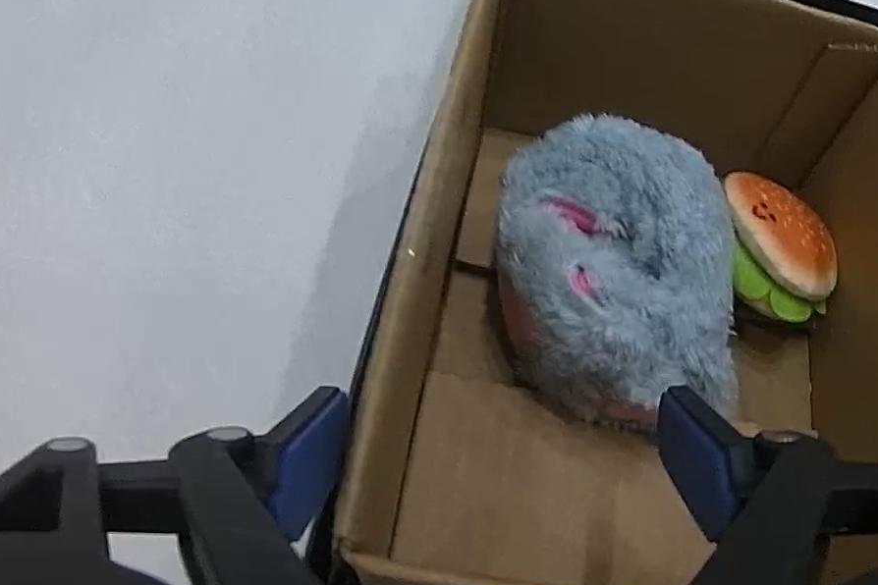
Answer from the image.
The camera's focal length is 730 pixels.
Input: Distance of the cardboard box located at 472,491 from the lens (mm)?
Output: approximately 207 millimetres
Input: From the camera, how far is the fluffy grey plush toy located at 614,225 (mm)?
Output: approximately 202 millimetres
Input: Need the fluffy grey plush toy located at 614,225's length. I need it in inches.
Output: approximately 3.5 inches
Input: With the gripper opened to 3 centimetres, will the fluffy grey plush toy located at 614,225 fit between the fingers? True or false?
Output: false
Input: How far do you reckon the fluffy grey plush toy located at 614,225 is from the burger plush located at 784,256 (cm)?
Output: approximately 6.4 centimetres
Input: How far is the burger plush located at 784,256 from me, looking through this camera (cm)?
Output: approximately 22.4 centimetres
